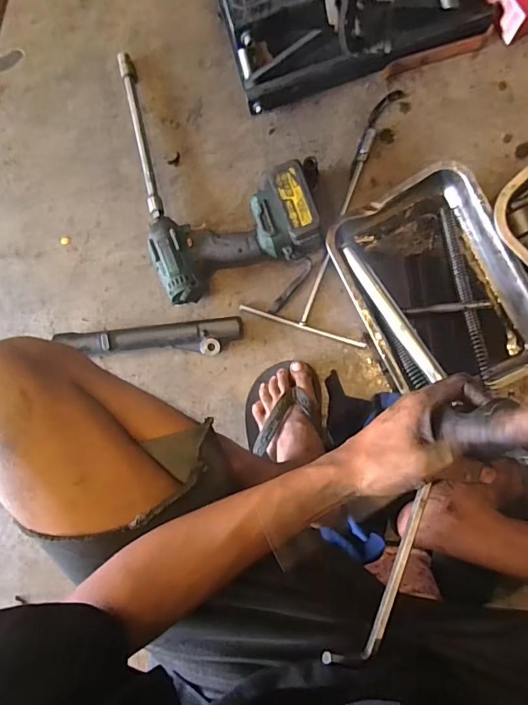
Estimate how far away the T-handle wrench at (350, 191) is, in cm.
66.1
